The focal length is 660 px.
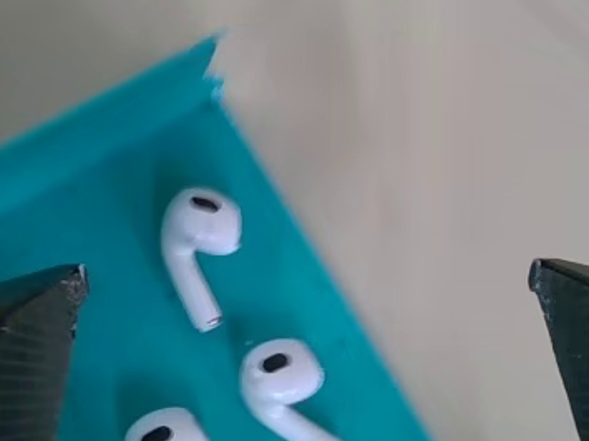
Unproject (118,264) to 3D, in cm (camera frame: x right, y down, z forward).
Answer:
(-4.6, 1.2, 17.1)

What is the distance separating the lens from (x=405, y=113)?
0.196 meters

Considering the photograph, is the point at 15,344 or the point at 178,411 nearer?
the point at 15,344

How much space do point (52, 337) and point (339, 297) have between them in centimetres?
10.2

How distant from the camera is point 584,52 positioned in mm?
215

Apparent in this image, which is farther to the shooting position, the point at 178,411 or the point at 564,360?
the point at 178,411

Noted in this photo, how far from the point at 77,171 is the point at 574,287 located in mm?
126

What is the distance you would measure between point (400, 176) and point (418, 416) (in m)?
0.068

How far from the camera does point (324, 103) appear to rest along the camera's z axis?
192mm

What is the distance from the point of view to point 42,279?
9.6cm

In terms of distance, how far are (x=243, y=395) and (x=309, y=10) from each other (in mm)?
112

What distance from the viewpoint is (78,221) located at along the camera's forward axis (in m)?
0.170

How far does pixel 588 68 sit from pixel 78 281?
0.180 metres

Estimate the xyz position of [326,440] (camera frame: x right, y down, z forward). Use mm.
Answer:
(8, 57, 170)

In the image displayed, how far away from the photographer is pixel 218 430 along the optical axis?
0.171 metres

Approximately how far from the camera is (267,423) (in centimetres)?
16.7

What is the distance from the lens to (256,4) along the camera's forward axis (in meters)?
0.193

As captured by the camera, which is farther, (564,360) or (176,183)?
(176,183)

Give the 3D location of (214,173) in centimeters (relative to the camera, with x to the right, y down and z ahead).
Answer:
(-2.2, -1.3, 17.7)

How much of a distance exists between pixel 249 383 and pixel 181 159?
6.2 centimetres

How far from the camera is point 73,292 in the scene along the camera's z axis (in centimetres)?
10.2
